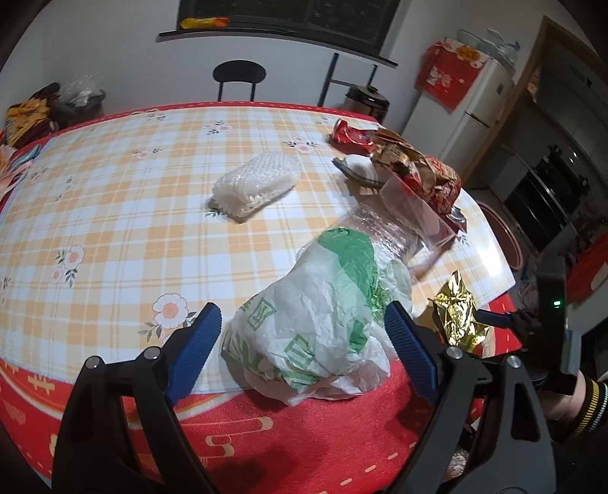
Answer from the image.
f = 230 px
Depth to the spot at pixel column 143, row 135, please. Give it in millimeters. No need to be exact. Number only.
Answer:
372
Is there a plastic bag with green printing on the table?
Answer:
Yes, a white plastic bag with green printing is on the table.
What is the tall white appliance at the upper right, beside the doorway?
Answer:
A fridge
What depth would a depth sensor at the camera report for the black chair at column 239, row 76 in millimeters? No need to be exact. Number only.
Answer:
846
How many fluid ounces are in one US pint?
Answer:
16 US fluid ounces
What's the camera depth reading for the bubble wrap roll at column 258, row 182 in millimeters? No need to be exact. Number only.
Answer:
272
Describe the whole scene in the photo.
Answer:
A table with a checked, flowered cloth and red edging holds a plastic bag, bubble wrap and assorted crumpled packaging. Dark gripper jaws with blue pads reach in from the bottom, and a person's wrist shows at the right. Behind the table are a dark window, a black chair and a white fridge near a doorway.
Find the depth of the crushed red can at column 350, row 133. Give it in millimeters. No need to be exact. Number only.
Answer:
462
